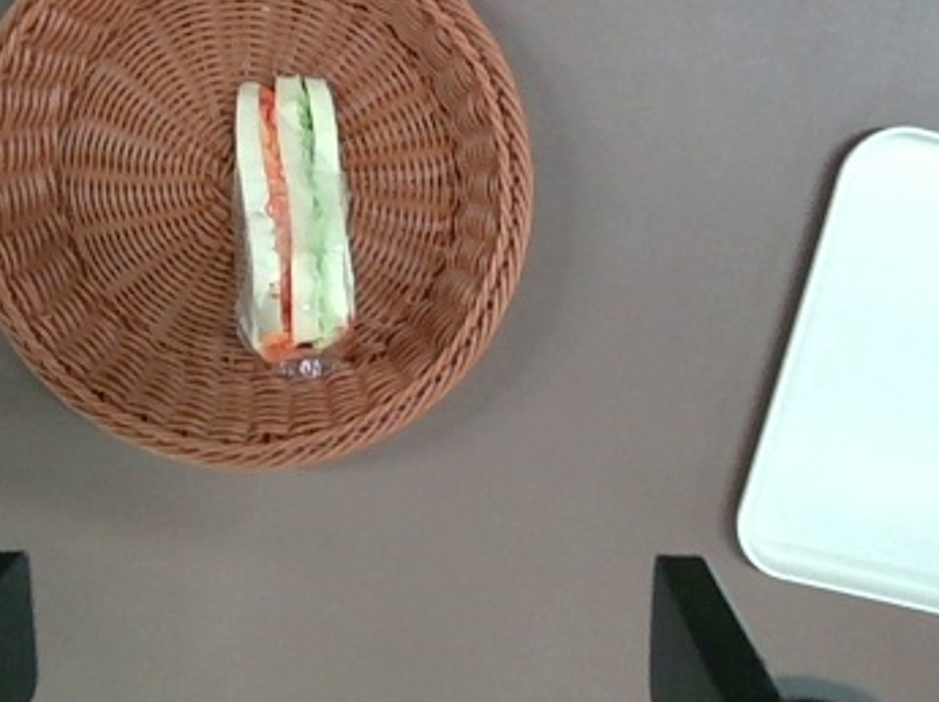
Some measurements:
Q: Along the direction of approach, how far does the basket at 99,121 lie ahead of the tips? A rough figure will do.
A: 42 cm
Q: What lateral offset do the fingertips have to make up to be aligned with the basket at 99,121? A rough figure will do.
A: left: 16 cm
Q: Wrist camera view: which way, up or down, to aim the gripper at the basket at 99,121?
A: up
